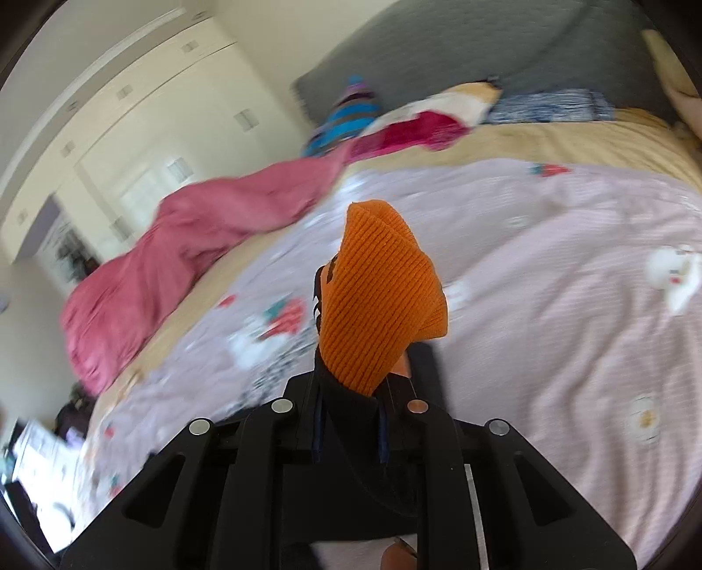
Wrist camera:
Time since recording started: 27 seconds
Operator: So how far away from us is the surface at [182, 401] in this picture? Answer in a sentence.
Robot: I'd say 14.9 inches.
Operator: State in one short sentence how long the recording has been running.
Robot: The recording has been running for 27 seconds.
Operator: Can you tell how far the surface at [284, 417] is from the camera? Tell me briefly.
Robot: About 2.8 inches.
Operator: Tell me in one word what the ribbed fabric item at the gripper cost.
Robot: Unknown
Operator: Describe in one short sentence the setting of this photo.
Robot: It is a bedroom, with a bed covered by a pale patterned sheet.
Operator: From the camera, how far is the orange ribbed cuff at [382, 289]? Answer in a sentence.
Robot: The depth is 3.3 inches.
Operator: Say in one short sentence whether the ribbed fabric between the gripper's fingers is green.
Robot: No, the ribbed fabric is orange.
